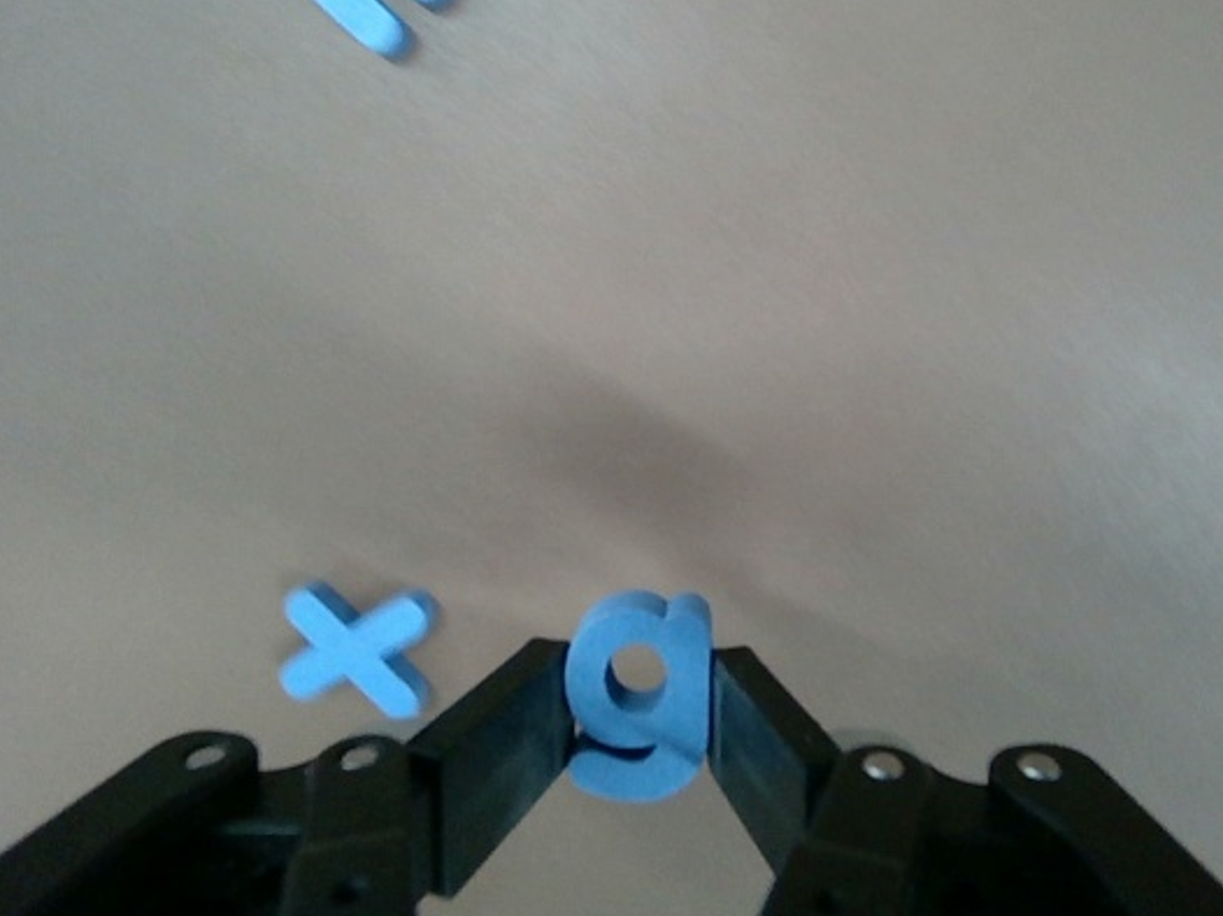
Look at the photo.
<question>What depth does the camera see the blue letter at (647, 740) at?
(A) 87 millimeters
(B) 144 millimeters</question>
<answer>(B) 144 millimeters</answer>
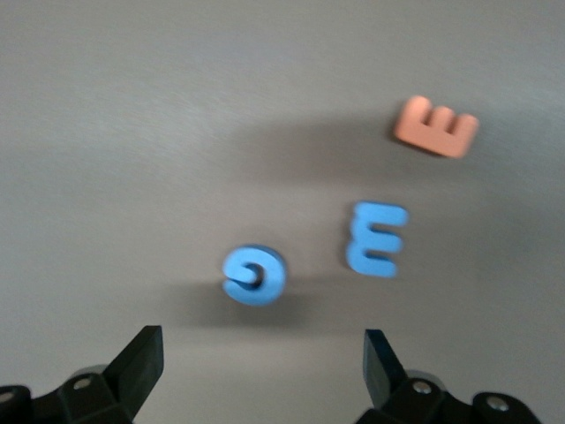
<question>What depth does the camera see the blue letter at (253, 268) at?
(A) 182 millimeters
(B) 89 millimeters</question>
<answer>(A) 182 millimeters</answer>
